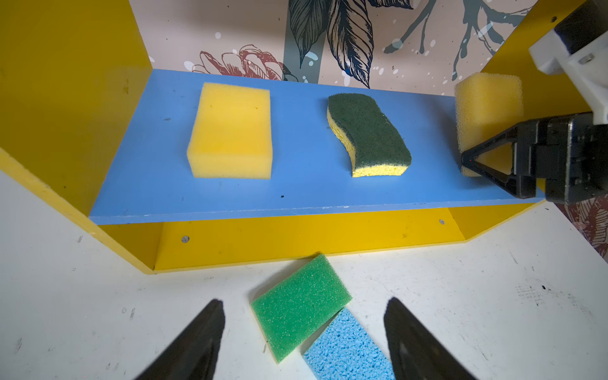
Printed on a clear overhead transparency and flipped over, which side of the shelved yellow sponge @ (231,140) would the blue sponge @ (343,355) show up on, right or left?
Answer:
Left.
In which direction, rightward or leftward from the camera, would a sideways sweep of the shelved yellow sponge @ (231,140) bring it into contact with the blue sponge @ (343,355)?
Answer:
Rightward.
